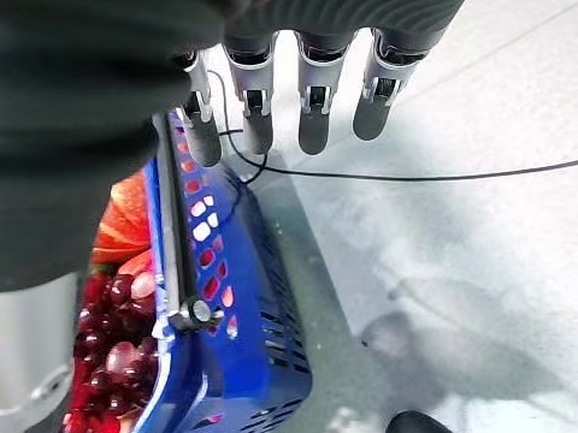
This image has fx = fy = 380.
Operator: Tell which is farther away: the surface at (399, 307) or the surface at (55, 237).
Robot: the surface at (399, 307)
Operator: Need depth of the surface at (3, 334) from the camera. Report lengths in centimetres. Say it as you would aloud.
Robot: six centimetres
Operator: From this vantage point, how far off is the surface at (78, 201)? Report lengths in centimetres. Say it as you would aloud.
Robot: six centimetres
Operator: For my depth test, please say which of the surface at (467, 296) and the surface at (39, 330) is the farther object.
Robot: the surface at (467, 296)
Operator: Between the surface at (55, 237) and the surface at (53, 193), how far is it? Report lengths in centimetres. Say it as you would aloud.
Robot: one centimetre
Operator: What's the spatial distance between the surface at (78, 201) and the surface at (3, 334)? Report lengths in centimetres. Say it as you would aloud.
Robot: three centimetres
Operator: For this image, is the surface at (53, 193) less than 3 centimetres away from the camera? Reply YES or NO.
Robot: NO
